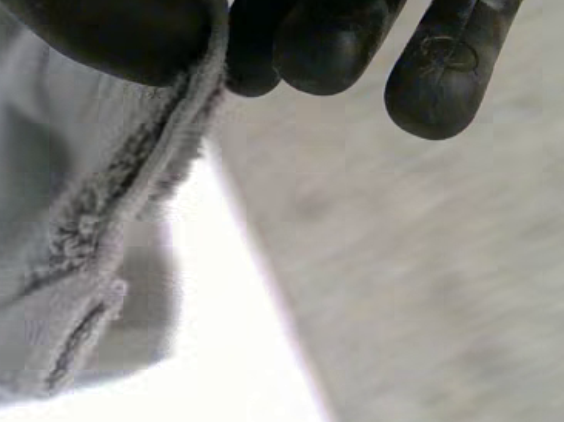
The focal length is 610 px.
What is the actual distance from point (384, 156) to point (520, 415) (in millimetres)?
249

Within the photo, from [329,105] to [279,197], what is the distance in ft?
0.339

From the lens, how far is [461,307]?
55.7 cm

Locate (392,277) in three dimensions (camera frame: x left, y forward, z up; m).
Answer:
(-0.100, 0.576, -0.060)

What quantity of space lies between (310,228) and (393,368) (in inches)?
5.85

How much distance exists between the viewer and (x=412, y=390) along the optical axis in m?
0.583

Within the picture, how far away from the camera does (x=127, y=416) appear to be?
0.379 meters

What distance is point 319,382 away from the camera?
24.15 inches

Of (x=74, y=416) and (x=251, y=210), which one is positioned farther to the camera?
(x=251, y=210)

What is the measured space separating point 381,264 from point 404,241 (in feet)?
0.101

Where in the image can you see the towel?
[110, 196]

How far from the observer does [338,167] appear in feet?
1.910

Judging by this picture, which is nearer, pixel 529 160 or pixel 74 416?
pixel 74 416

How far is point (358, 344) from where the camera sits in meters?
0.595

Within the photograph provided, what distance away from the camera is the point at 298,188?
599 mm

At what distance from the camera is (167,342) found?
442mm

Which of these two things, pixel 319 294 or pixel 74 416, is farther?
pixel 319 294

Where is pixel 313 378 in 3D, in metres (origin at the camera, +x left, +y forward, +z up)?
(-0.030, 0.614, -0.161)
